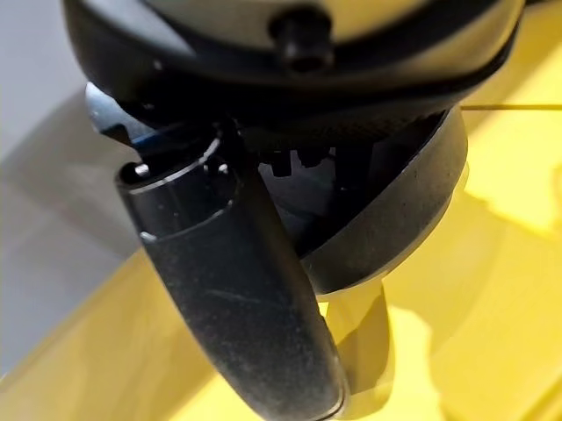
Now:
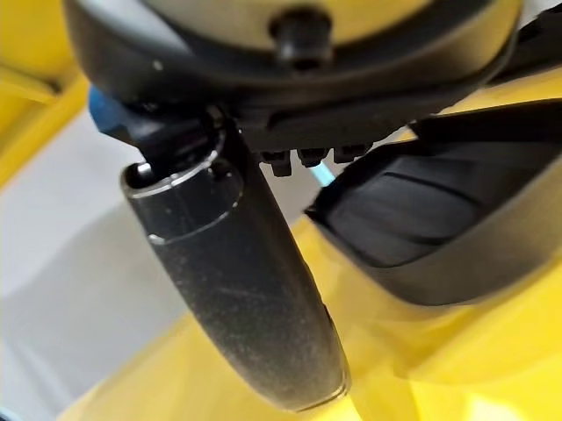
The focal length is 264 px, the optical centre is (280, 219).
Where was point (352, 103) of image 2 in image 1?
on the gripper
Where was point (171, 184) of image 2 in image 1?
moved
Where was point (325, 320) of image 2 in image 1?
on the gripper
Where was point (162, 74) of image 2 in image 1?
on the gripper
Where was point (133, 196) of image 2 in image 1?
on the gripper
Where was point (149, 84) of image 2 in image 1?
on the gripper
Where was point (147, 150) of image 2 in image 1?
on the gripper
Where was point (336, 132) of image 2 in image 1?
on the gripper
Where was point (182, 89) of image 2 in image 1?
on the gripper
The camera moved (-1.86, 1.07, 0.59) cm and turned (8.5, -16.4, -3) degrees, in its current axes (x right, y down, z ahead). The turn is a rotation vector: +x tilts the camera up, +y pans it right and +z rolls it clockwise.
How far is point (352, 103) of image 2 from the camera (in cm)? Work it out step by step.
In image 1: it moves with the camera, so can't triangulate
Depth by eye ≈ 5.4 cm
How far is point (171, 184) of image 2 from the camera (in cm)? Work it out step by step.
In image 1: it moved, so can't triangulate
Depth by eye ≈ 5.2 cm
